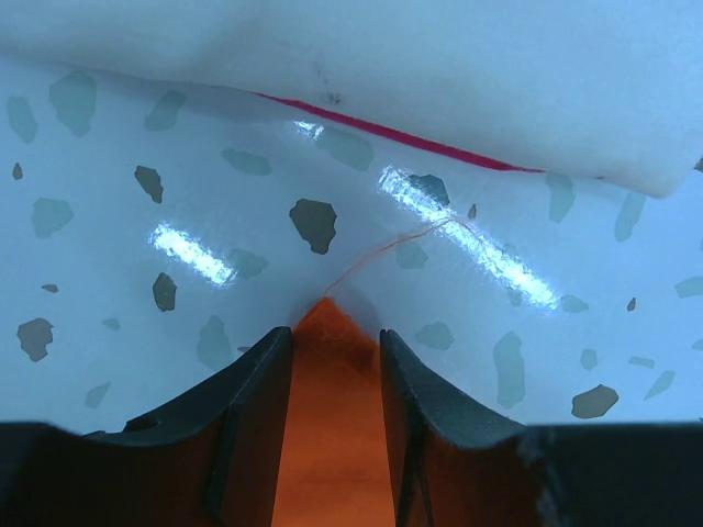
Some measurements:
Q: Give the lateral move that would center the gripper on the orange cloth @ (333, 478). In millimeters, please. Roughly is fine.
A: left: 2 millimeters
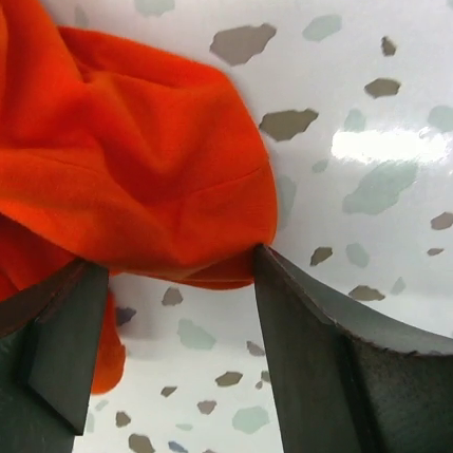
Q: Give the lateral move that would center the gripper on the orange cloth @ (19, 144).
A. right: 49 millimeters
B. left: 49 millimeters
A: B
